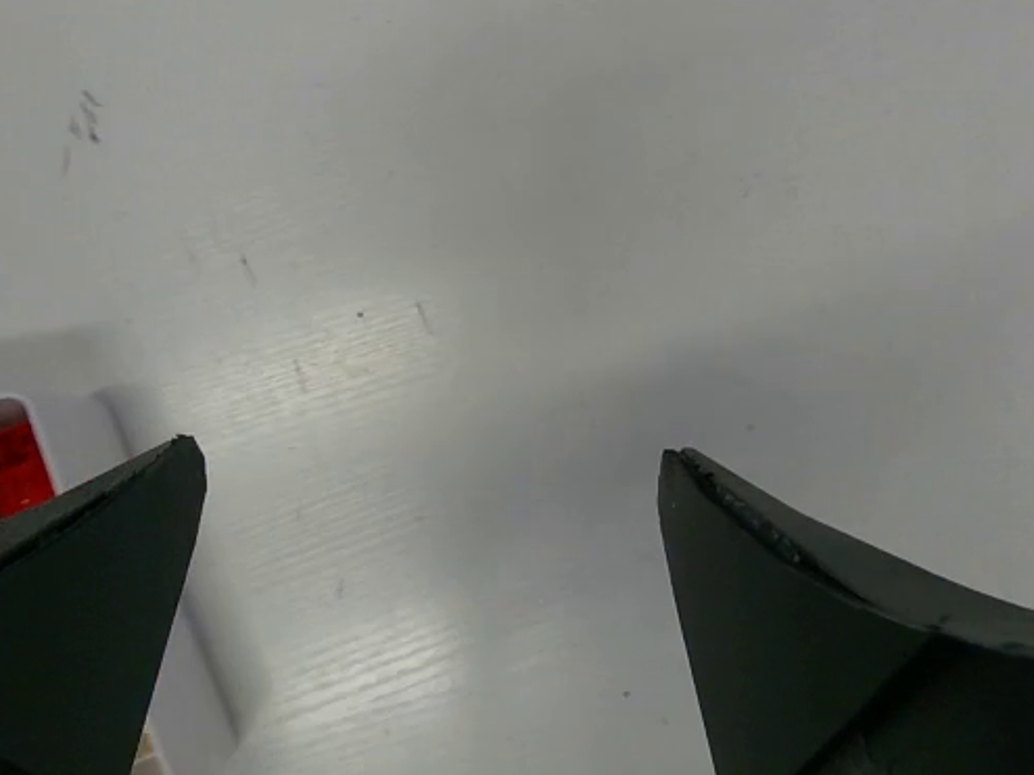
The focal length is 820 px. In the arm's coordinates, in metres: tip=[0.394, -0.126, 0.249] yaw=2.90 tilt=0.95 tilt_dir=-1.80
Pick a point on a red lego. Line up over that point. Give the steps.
Red lego: at (15, 477)
Going straight down, the gripper lands at: (465, 433)
Error right in the image ≈ -0.186 m
Error up in the image ≈ -0.019 m
Image right, in the arm's axes = (cos(yaw), sin(yaw)) = (cos(2.90), sin(2.90)) = (-0.971, 0.239)
Image up, in the arm's axes = (-sin(yaw), cos(yaw)) = (-0.239, -0.971)
Move = error right · image right + error up · image up = -0.186 · (-0.971, 0.239) + (-0.019) · (-0.239, -0.971) = (0.185, -0.026) m
Target = tip + move = (0.394, -0.126) + (0.185, -0.026) = (0.579, -0.152) m
Length of the move = √(0.185² + (-0.026)²) = 0.187 m
Lined up before moving (within 0.02 m)? 0.187 ≥ 0.02, so no
